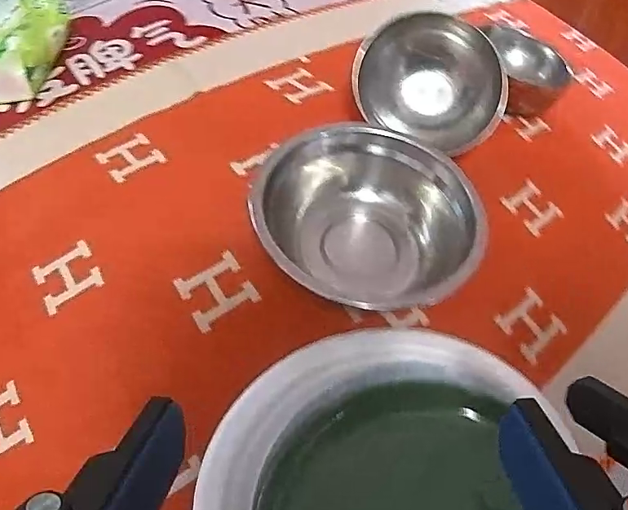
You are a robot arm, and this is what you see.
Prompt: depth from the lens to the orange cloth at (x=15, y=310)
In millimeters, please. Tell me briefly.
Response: Looks like 304 millimetres.

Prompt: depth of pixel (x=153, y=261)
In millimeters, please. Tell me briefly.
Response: Looks like 337 millimetres.

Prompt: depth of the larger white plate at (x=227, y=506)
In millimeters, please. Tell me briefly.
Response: Looks like 234 millimetres.

